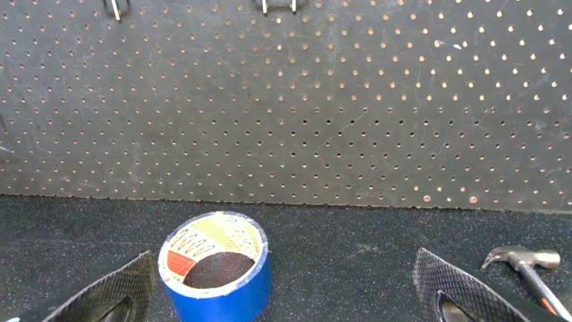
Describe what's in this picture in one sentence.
A roll of blue tape stands on a dark speckled surface in front of a grey pegboard, with a claw hammer at the right and gripper fingers at the bottom edge.
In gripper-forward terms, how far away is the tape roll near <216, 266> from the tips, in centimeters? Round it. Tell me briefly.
13 cm from the fingertips.
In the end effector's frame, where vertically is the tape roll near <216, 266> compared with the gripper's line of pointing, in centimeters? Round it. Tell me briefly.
Jog 15 cm down.
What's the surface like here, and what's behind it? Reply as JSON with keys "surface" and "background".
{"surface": "dark, speckled", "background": "grey perforated panel"}
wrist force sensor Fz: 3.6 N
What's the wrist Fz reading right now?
3.6 N
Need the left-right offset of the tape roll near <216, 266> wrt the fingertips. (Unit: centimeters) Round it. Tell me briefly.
Just about 7 cm left.
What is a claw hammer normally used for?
It's used for driving nails in and pulling them out.
